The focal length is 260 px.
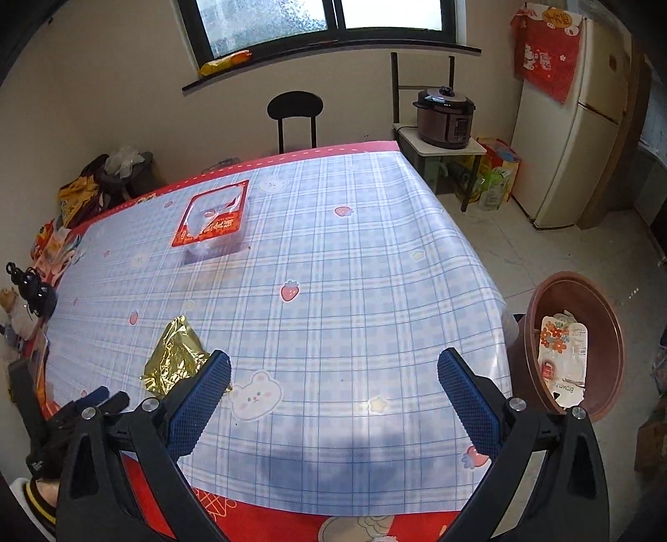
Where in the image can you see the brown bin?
[579,316]

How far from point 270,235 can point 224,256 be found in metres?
0.083

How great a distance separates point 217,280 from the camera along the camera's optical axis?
36.6 centimetres

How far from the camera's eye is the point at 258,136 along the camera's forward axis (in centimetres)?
120.0

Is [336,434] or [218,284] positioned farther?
[218,284]

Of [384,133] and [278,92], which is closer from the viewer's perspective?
[278,92]

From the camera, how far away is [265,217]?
42.8 cm

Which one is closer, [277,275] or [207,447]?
[207,447]

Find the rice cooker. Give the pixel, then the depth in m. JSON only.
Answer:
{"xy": [444, 116], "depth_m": 0.872}

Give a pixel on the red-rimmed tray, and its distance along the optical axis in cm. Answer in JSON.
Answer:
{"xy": [212, 219], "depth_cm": 38.1}

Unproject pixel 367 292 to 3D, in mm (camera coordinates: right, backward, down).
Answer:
(45, -316, 18)

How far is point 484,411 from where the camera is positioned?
0.216 feet

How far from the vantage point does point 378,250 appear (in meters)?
0.350

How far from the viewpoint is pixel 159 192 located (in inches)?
23.25

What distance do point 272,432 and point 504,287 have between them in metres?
1.226

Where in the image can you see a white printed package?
(562,358)

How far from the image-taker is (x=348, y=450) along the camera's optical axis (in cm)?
21.6

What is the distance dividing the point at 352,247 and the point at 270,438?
0.267 metres

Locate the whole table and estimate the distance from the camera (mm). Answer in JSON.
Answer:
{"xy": [375, 259], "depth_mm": 343}

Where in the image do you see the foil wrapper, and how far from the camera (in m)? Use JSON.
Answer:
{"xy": [173, 358], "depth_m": 0.275}

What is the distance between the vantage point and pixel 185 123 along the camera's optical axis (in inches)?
40.18

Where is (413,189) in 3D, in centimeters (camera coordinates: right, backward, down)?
(13.4, -39.1, -14.6)

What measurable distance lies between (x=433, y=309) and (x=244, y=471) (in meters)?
0.283
